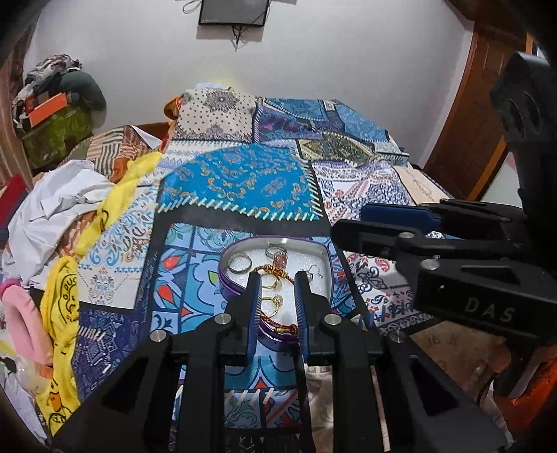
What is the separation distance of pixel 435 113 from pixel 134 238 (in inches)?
96.84

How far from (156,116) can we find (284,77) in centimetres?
92.8

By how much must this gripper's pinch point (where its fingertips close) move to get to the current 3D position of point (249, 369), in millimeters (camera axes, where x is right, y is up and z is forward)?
(-23, -76, 5)

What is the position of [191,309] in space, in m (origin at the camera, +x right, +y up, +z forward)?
(-0.076, -0.073, 0.165)

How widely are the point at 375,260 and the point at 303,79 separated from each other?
1.47m

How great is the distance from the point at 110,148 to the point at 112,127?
0.82m

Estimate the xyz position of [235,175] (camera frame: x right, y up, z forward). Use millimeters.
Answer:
(-64, 74, 307)

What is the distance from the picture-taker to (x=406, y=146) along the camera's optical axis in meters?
1.80

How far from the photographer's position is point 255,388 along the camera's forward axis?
12.3cm

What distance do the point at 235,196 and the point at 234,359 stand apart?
0.746ft

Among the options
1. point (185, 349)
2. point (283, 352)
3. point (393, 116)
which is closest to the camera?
point (185, 349)

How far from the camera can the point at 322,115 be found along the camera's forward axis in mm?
743

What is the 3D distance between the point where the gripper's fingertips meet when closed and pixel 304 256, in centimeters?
7.3

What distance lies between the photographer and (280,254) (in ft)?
0.65

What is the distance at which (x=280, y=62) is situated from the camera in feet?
3.67

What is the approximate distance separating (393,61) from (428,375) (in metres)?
1.93

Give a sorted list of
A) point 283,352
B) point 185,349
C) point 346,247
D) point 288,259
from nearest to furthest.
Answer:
point 185,349
point 346,247
point 283,352
point 288,259

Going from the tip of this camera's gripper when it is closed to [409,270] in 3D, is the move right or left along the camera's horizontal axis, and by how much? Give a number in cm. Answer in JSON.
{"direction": "right", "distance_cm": 5.1}

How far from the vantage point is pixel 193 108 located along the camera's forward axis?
0.50 m

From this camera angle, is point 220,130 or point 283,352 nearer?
point 283,352

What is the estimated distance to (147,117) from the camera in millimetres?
1165

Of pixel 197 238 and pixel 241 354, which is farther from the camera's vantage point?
pixel 197 238

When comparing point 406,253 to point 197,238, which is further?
point 197,238

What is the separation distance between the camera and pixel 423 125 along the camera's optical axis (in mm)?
1619

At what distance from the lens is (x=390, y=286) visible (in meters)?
0.17

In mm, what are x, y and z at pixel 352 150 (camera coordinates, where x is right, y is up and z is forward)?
(190, 193, 510)

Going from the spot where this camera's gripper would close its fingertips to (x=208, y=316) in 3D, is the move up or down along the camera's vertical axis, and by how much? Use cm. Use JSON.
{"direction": "down", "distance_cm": 4.3}
